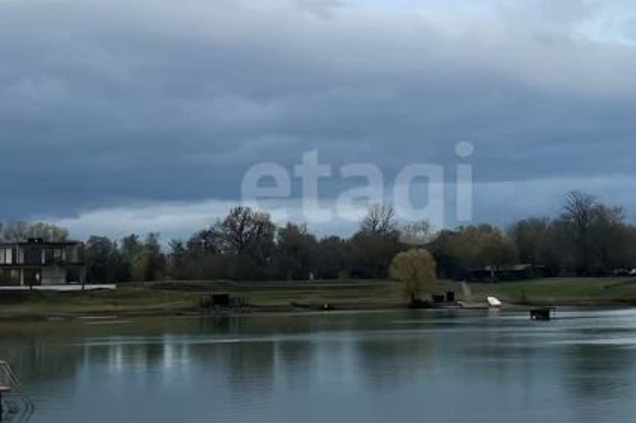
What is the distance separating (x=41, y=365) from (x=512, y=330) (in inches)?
1190

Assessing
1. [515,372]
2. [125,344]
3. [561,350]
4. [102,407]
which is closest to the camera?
[102,407]

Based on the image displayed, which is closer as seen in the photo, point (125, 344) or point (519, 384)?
point (519, 384)

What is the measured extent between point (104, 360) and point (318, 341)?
1349cm

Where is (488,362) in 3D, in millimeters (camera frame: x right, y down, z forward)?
(6141, 5433, 40521)

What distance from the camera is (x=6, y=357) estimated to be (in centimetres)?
4564

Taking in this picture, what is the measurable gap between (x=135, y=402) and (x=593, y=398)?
38.1 feet

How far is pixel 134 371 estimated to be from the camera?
127ft

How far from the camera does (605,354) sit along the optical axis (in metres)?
43.1

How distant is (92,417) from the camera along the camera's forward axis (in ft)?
86.0

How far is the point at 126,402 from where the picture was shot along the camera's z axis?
2915 centimetres

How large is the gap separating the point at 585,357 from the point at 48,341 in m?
28.1

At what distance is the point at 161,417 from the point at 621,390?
40.6 feet

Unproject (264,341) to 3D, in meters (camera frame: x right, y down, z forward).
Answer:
(-2.57, 6.32, 55.14)

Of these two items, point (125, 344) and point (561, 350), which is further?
point (125, 344)

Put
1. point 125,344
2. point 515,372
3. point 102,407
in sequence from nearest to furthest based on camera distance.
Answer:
point 102,407, point 515,372, point 125,344

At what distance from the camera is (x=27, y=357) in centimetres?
4596

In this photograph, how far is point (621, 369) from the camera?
1430 inches

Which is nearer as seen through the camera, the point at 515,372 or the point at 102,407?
the point at 102,407

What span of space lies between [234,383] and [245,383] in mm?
313

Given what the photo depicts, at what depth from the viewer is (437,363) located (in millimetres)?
40557

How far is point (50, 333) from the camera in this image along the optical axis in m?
64.4

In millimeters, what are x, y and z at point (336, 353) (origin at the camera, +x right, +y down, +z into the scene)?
(779, 5779, 46068)
